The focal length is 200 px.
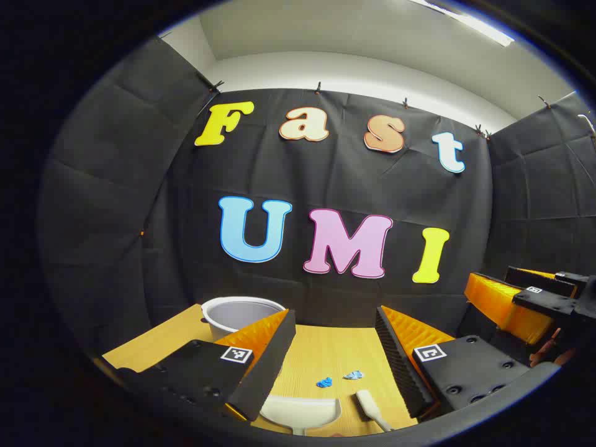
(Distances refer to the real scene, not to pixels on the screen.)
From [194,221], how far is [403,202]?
0.792 metres

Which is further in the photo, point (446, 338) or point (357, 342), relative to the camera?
point (357, 342)

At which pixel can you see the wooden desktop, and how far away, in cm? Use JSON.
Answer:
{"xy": [332, 354], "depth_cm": 48.9}

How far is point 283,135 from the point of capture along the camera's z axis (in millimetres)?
678

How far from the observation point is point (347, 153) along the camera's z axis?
2.133 feet

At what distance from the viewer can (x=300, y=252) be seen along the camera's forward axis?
2.226ft

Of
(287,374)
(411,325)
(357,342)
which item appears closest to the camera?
(411,325)

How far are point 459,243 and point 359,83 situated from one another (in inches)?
35.83

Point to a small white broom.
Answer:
(371,409)

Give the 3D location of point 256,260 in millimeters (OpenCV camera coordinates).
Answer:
(-153, 147, 700)

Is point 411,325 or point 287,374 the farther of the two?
point 287,374

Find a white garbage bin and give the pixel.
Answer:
(242, 313)

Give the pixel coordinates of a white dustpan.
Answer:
[302,413]

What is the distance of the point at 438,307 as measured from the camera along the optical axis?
0.609 meters

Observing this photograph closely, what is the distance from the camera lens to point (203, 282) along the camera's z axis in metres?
0.734

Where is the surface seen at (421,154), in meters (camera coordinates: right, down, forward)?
(0.451, -0.307, 0.616)

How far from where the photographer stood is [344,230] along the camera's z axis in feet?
2.160

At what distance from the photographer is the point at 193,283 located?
2.435 feet

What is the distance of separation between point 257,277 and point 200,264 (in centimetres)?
25.4

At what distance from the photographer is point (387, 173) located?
63.7cm

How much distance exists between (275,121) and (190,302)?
0.923 m
